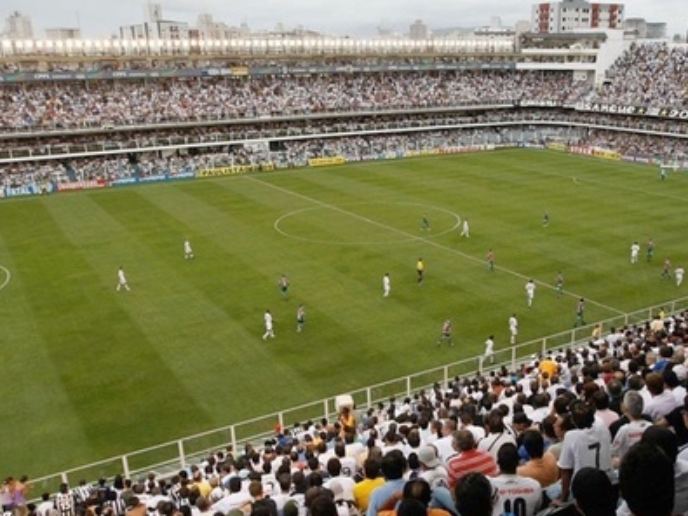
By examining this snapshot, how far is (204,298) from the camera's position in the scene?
30212 mm

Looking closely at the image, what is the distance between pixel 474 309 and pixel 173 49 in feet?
193

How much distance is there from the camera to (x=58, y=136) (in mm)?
61695

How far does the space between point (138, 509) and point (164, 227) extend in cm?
3345

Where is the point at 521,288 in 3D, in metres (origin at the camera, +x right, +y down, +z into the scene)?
(7.92, 1.36, 30.71)

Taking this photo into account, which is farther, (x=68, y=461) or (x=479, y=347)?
(x=479, y=347)

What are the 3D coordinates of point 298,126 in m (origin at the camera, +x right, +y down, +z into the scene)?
(-4.62, -13.49, 71.36)

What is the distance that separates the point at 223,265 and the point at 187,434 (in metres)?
15.7

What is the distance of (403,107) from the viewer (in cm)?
7409

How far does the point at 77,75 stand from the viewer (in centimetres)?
6468

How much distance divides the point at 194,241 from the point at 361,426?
25159 mm

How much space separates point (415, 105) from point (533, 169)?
18983mm

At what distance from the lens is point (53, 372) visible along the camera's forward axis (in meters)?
23.9

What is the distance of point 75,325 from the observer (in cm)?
2782

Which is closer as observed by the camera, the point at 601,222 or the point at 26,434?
the point at 26,434

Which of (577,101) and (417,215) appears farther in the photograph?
(577,101)

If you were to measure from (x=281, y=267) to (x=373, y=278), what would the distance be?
488 cm

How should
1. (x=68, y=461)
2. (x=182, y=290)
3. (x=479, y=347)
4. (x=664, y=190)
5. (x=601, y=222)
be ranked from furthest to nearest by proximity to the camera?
(x=664, y=190)
(x=601, y=222)
(x=182, y=290)
(x=479, y=347)
(x=68, y=461)

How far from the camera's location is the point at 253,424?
19837 mm

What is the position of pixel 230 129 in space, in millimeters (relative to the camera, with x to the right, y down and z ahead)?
(-10993, -12460, 67928)

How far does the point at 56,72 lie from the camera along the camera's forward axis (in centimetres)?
6385

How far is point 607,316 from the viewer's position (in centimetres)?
2710

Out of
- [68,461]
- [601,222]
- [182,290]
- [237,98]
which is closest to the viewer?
[68,461]
